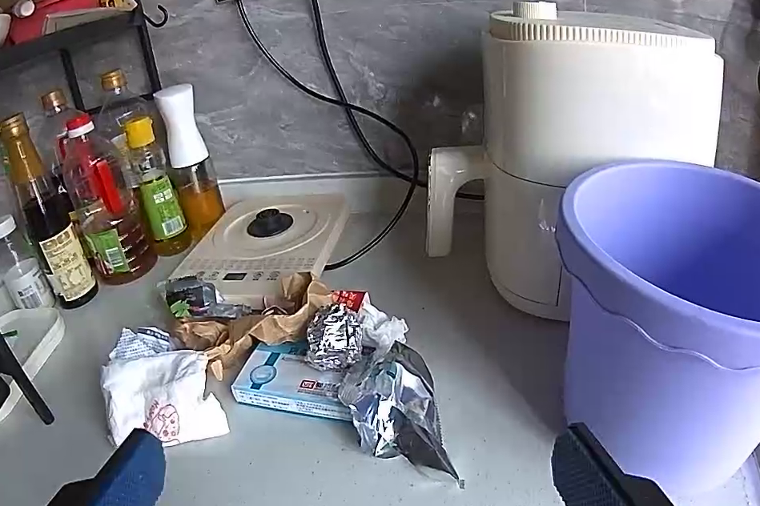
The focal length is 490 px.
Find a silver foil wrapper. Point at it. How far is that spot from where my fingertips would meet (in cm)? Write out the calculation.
Where the fingertips would meet: pixel (360, 423), depth ~ 12.9 cm
Silver foil wrapper: pixel (389, 391), depth ~ 31.8 cm
Ahead = object depth - fingertip depth = 31.8 - 12.9 = 18.9 cm
Right of the fingertips ~ 2.1 cm
Down from the fingertips ~ 3.1 cm
Distance = sqrt(ahead**2 + right**2 + down**2) = sqrt(18.9**2 + 2.1**2 + 3.1**2) = 19.3 cm
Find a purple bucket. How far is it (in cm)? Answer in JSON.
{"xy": [709, 293], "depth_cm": 31.0}
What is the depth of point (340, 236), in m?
0.598
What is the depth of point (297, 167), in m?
0.648
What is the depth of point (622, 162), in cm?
31.2
